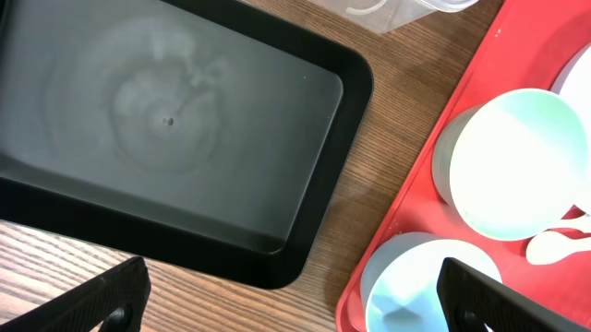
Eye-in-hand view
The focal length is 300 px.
Q1. So how far away from us is the white cup at (510,155) in this picture?
A1. 27.3 cm

Q2. So how far away from us is the spoon at (550,245) in this picture?
A2. 29.2 cm

Q3. So how far away from us is the red tray at (538,33) in this picture?
A3. 26.2 cm

